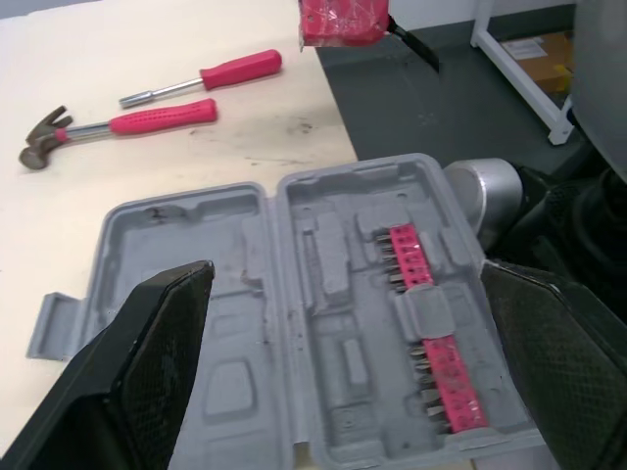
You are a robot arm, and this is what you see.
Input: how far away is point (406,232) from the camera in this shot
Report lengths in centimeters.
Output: 25.1 cm.
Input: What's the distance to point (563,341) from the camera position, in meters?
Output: 0.069 m.
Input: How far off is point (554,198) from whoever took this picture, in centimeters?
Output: 28.9 cm.
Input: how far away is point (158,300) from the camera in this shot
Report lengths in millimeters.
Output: 71 mm.
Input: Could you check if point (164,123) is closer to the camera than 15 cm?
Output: No.
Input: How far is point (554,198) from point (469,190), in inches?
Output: 3.3 in.
